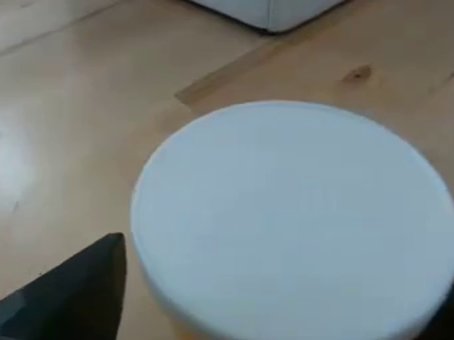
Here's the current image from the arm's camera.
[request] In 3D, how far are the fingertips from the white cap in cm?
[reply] 4
